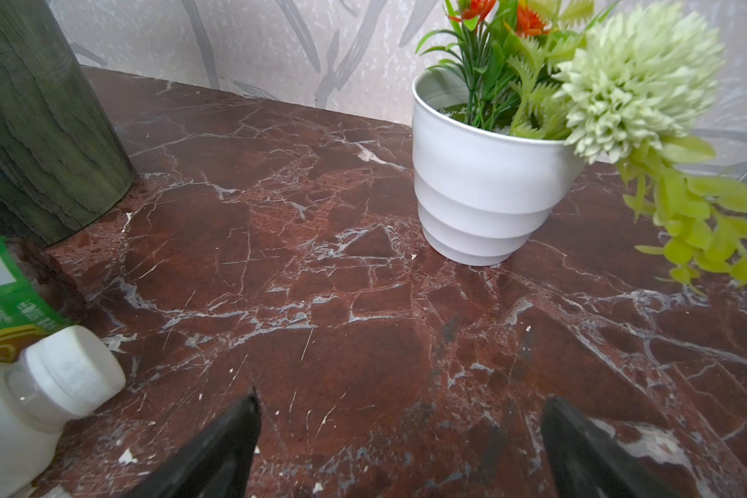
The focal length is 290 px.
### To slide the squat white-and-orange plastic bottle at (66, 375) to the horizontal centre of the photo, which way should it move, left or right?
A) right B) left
A

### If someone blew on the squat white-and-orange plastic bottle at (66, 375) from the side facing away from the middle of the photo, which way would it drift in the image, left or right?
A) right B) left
A

